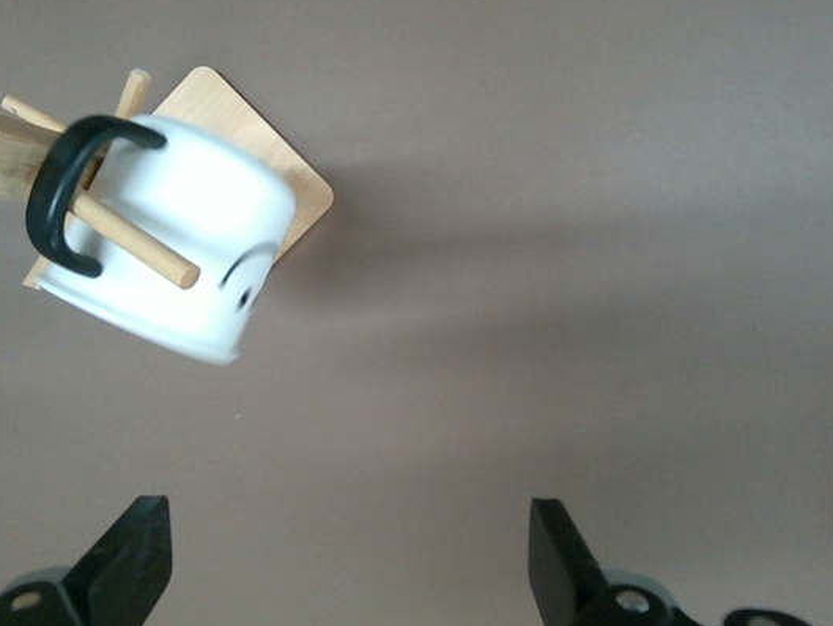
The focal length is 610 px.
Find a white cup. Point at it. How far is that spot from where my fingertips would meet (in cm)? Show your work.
Where the fingertips would meet: at (351, 530), depth ≈ 16.4 cm
White cup: at (200, 194), depth ≈ 25.4 cm
Ahead = object depth - fingertip depth = 25.4 - 16.4 = 9.0 cm
Right of the fingertips ≈ -6.8 cm
Down from the fingertips ≈ -10.6 cm
Total distance = √(ahead² + right² + down²) = √(9.0² + (-6.8)² + (-10.6)²) = 15.5 cm
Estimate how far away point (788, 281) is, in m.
0.56
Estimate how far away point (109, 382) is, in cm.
55.3
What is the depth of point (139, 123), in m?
0.25
